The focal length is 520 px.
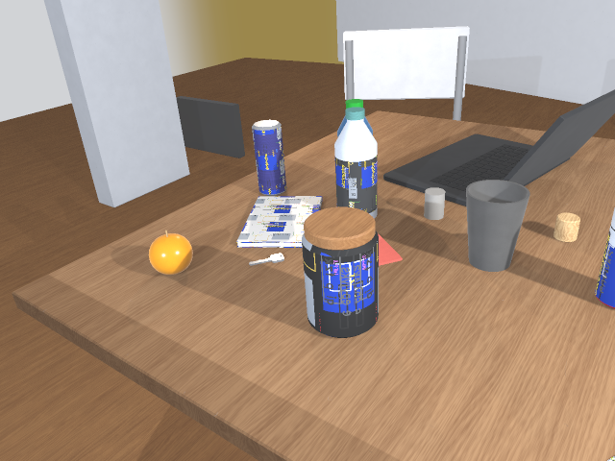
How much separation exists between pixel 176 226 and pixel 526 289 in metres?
0.562

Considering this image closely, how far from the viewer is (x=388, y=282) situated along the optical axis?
2.315 ft

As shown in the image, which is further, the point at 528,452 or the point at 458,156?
the point at 458,156

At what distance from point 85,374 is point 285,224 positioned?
3.541ft

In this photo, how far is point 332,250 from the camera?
555mm

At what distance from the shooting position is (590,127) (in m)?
0.913

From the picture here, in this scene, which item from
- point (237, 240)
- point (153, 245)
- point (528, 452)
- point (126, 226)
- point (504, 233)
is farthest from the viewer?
point (126, 226)

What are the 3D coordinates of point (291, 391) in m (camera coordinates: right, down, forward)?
(-0.016, 0.167, 0.541)

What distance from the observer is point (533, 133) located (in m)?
1.214

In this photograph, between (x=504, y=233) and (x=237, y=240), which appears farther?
(x=237, y=240)

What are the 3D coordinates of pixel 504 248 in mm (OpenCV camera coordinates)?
(260, 24, 691)

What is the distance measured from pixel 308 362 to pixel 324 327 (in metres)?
0.046

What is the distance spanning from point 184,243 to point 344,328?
27.8 cm

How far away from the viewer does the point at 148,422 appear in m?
1.413

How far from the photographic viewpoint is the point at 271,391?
54.2 centimetres

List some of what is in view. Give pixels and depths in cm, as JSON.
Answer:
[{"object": "bottle", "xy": [356, 164], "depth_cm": 81.7}, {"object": "cylinder", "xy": [566, 227], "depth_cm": 75.9}, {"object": "book", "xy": [278, 221], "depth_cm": 87.0}]

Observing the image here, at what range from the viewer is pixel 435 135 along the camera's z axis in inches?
48.84

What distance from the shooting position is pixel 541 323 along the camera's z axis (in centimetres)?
61.2
